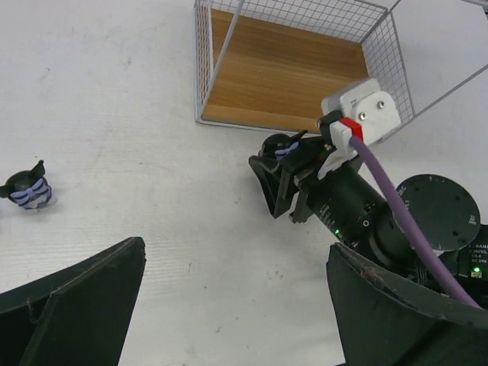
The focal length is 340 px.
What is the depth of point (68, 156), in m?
0.373
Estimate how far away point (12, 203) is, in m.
0.341
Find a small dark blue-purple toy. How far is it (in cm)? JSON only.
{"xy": [26, 188], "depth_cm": 30.9}
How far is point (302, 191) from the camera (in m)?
0.306
